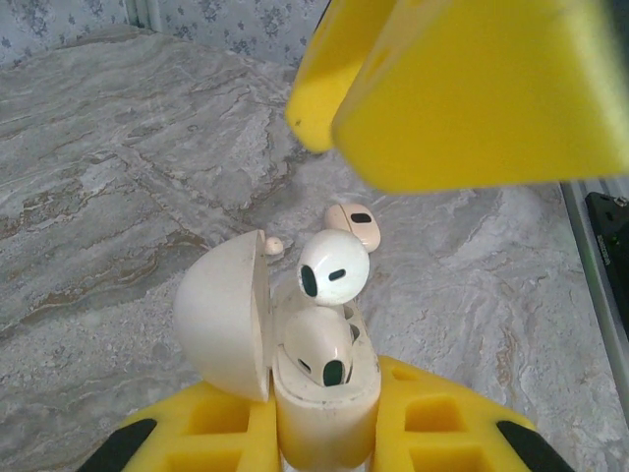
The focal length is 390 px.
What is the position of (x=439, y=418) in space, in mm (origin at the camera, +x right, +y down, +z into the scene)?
(24, 34, 71)

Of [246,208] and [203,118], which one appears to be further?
[203,118]

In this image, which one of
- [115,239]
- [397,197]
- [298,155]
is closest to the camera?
[115,239]

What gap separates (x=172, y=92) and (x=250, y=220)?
0.251 metres

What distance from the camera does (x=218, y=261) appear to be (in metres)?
0.075

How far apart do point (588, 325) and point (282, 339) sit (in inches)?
13.69

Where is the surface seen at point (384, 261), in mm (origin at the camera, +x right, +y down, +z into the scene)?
(64, 22, 341)

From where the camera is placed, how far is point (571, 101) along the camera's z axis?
3.2 centimetres

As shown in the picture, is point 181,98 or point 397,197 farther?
point 181,98

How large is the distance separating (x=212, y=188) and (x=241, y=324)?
0.327 metres

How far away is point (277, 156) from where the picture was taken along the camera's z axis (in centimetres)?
42.8

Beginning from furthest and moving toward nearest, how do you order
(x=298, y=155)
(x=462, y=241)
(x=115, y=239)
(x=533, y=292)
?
(x=298, y=155)
(x=462, y=241)
(x=533, y=292)
(x=115, y=239)

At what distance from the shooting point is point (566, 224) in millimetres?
418

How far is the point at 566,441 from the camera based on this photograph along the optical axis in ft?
0.826

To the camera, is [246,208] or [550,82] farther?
[246,208]

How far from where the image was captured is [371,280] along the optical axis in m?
0.323

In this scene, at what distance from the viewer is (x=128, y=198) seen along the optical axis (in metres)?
0.350

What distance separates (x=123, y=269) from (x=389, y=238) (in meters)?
0.230

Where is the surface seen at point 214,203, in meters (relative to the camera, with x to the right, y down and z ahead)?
(-0.092, -0.031, 0.361)

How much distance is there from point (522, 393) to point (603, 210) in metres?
0.275

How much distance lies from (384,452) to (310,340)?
21 mm

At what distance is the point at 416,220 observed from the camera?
386 mm

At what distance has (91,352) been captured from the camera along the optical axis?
0.811 ft
